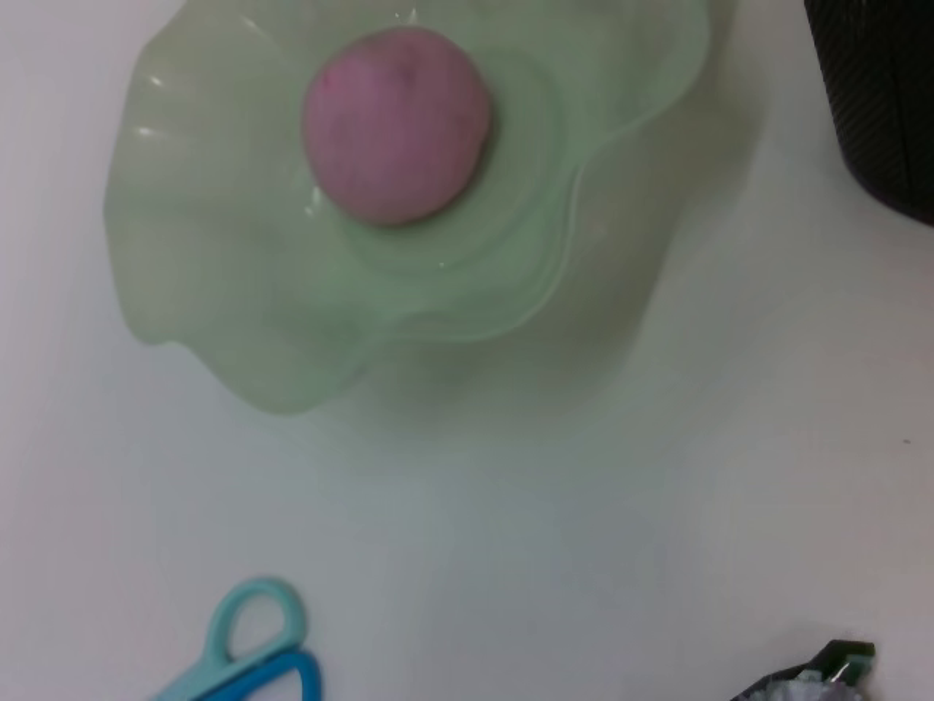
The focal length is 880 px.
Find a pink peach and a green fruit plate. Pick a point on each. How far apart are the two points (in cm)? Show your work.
Pink peach: at (397, 123), depth ~ 27.5 cm
Green fruit plate: at (221, 292), depth ~ 29.8 cm
Offset in the image plane ~ 8.0 cm
Depth offset = 29.8 - 27.5 = 2.3 cm
Total distance = sqrt(offset in the image plane**2 + depth offset**2) = sqrt(8.0**2 + 2.3**2) = 8.3 cm
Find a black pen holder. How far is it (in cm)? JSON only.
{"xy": [890, 102], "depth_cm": 19.3}
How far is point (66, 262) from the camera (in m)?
0.414
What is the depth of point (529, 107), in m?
0.308
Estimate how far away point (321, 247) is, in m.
0.325
